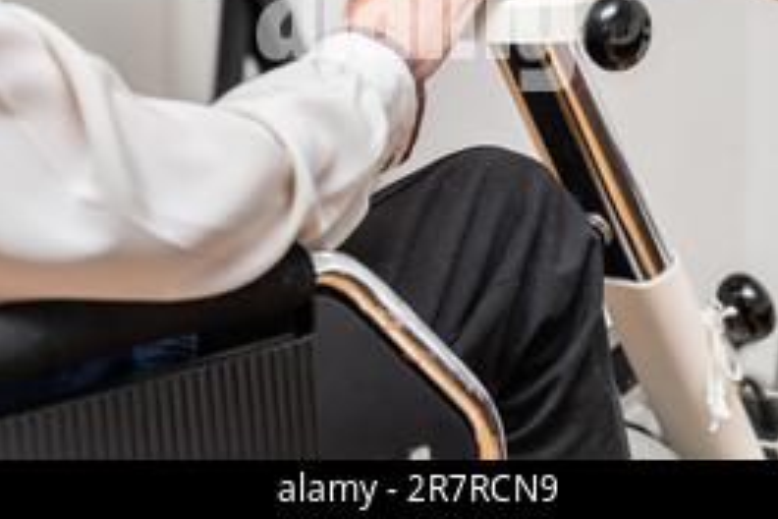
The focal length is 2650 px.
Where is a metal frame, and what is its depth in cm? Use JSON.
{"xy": [328, 278], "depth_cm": 179.9}
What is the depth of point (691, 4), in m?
2.61
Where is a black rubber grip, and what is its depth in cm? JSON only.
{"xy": [125, 325], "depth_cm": 169.4}
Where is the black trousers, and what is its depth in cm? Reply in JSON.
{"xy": [508, 293], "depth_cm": 201.2}
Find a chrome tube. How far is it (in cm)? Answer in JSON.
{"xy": [584, 151], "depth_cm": 213.8}
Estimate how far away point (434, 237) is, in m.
2.05
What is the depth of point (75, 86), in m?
1.69
